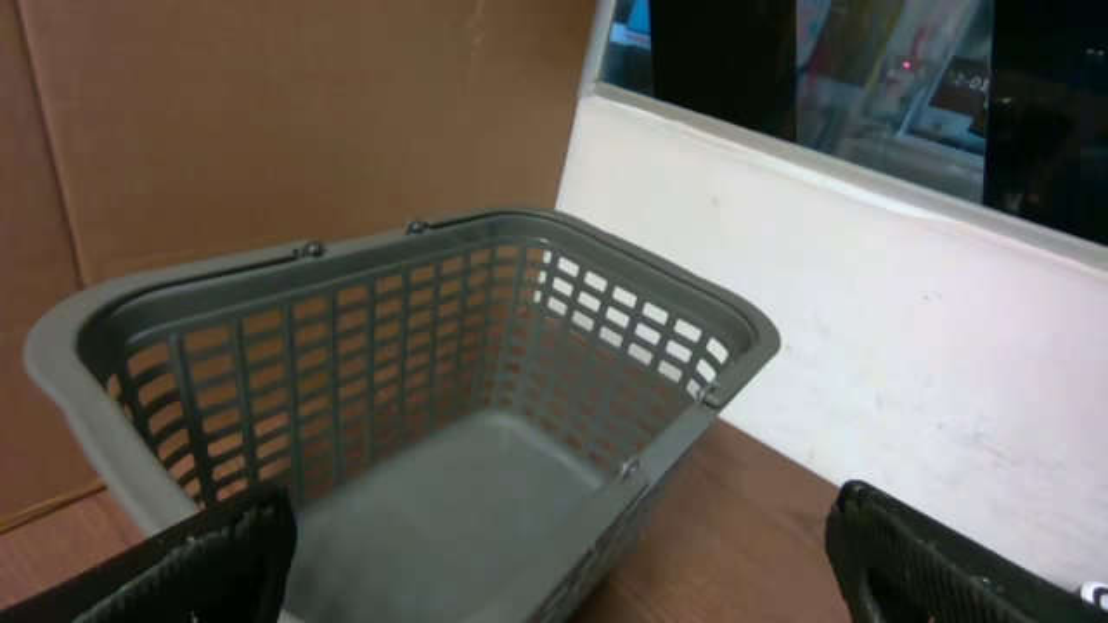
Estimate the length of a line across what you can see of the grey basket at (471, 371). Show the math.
Actual span ≈ 32.6 cm
Edge pixels: (66, 416), (715, 416)
Apparent span = 715 - 66 = 649 px
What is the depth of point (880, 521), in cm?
8.0
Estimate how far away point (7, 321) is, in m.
0.40
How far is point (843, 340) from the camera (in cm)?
68.5
